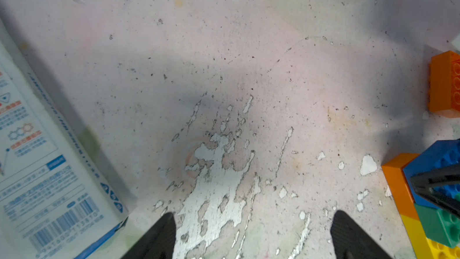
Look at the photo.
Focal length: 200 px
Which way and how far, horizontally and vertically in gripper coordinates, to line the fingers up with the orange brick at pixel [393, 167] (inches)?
Right 5.2 inches / down 1.9 inches
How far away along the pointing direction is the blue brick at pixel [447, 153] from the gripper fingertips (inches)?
Approximately 2.8 inches
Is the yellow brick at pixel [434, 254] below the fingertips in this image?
Yes
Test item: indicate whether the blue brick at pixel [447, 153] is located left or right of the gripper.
Right
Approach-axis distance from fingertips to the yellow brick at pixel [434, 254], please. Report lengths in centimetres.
Approximately 3.4 centimetres
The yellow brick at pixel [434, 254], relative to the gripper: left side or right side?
Right
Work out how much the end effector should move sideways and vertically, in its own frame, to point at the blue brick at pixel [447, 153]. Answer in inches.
Right 6.7 inches / down 1.0 inches
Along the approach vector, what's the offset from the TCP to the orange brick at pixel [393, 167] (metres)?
Approximately 0.078 metres
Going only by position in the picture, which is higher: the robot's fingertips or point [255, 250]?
The robot's fingertips
